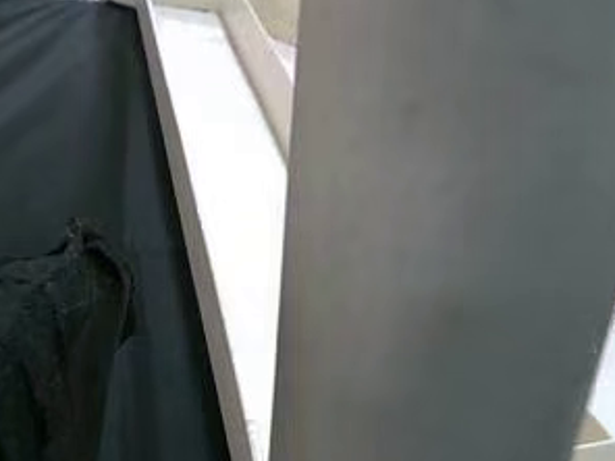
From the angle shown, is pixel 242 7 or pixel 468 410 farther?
pixel 242 7

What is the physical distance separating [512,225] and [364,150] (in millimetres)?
15

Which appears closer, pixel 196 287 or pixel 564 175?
pixel 564 175

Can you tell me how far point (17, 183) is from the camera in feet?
1.124

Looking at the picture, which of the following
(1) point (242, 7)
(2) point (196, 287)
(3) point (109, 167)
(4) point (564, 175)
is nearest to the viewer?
(4) point (564, 175)

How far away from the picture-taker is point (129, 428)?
0.769ft

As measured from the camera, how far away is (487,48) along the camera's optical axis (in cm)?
6.8

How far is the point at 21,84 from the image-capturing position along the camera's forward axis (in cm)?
42.0

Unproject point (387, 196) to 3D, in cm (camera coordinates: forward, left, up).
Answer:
(7.7, -0.7, 0.3)

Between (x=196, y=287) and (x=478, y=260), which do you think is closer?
(x=478, y=260)

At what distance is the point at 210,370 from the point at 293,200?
17.7cm

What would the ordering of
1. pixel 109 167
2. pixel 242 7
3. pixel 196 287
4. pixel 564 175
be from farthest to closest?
pixel 242 7
pixel 109 167
pixel 196 287
pixel 564 175

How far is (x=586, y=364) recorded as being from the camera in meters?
0.089

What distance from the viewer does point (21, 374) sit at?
0.073 metres

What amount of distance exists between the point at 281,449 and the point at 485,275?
0.038 m

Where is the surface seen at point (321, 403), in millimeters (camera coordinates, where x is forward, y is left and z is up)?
(92, -2, -19)

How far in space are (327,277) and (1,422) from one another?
33mm

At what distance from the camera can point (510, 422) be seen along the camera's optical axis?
87 millimetres

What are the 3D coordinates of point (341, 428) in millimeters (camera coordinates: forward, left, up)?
(91, -4, -21)

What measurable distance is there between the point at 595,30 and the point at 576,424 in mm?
48

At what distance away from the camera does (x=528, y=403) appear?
0.087 metres

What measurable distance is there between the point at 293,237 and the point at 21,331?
0.028 m

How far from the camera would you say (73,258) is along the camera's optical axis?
0.306 feet
